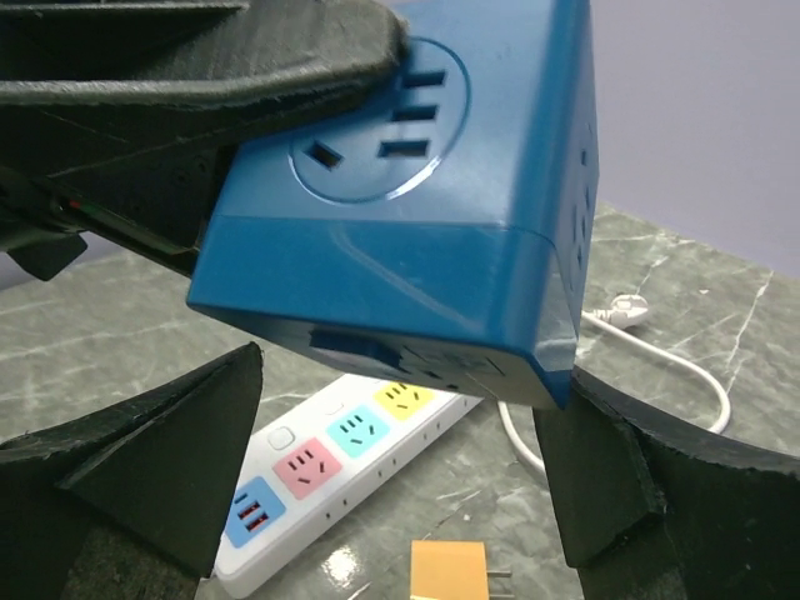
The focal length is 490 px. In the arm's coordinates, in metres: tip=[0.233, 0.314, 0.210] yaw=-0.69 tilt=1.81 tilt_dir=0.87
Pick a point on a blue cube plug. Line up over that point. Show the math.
Blue cube plug: at (401, 238)
Spot straight below the gripper: below the image
Error right in the image ≈ 0.008 m
Error up in the image ≈ -0.047 m (as if seen from straight overhead; perspective puts the point's pixel above the landing spot)
Image right, in the arm's axes = (cos(yaw), sin(yaw)) = (cos(-0.69), sin(-0.69)) = (0.771, -0.637)
Image up, in the arm's axes = (-sin(yaw), cos(yaw)) = (0.637, 0.771)
Move = error right * image right + error up * image up = 0.008 * (0.771, -0.637) + (-0.047) * (0.637, 0.771) = (-0.024, -0.041) m
Target = tip + move = (0.233, 0.314) + (-0.024, -0.041) = (0.209, 0.273) m
Length of the move = sqrt((-0.024)^2 + (-0.041)^2) = 0.048 m
Lined up before moving (within 0.02 m)? 0.048 >= 0.02, so no
